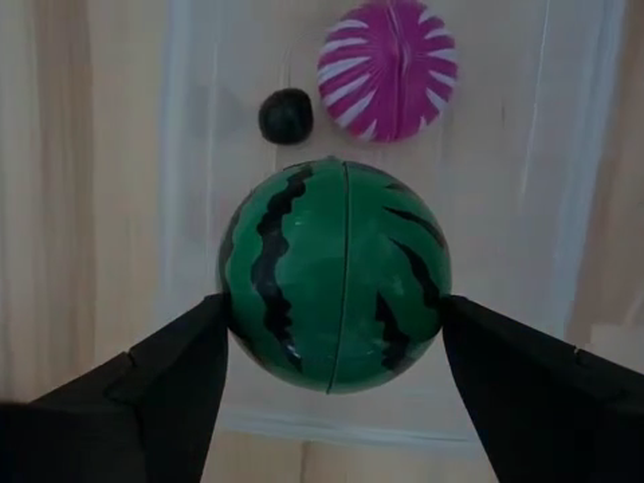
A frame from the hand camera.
is the spot at pixel (85, 297) closer than 40 centimetres to the camera
Answer yes or no.
yes

which one closer to camera, the melon @ (333, 275) or the spot at pixel (211, 136)?
The melon @ (333, 275) sits closer.

Distance of the spot at pixel (621, 374) from the lens, in cm?
Estimated at 6.7 centimetres.

Along the viewing direction, how far away is the spot at pixel (298, 113), in cm?
Somewhere near 18.3 centimetres.

